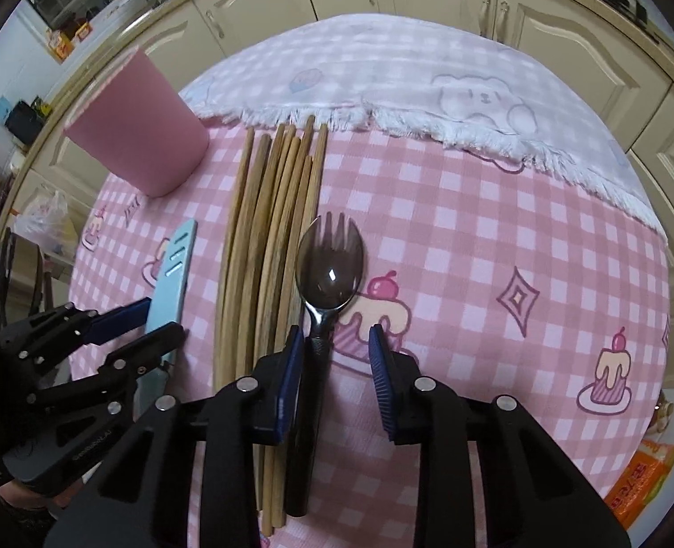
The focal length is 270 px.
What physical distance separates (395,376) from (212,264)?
0.423ft

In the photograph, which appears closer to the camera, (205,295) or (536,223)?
(536,223)

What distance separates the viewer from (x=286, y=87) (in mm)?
190

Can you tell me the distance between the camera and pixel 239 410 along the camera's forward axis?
6.8 centimetres

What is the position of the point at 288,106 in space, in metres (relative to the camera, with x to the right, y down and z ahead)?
(-0.037, -0.127, 0.179)

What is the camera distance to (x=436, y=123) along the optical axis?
0.480 ft

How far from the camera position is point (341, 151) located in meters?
0.161

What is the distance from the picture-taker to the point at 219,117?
0.623 feet

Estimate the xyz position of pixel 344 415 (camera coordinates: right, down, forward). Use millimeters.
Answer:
(4, 69, 121)

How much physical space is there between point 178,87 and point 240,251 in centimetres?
105.4

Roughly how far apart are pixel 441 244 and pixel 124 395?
176 mm

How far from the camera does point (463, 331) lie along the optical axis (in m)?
0.119

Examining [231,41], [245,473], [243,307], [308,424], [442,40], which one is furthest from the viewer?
[231,41]

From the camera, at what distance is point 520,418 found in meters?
0.056

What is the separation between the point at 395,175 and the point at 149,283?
18.5 centimetres

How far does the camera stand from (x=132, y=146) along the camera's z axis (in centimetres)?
13.5

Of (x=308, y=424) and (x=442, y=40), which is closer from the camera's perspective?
(x=308, y=424)

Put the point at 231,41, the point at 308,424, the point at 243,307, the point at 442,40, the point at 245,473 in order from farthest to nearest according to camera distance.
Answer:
the point at 231,41, the point at 442,40, the point at 243,307, the point at 308,424, the point at 245,473

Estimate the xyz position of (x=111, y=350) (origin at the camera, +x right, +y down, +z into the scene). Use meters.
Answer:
(-0.186, 0.065, 0.162)

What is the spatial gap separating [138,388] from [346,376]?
138 mm

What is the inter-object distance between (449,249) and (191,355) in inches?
6.29

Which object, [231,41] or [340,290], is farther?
[231,41]

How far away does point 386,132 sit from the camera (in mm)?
158
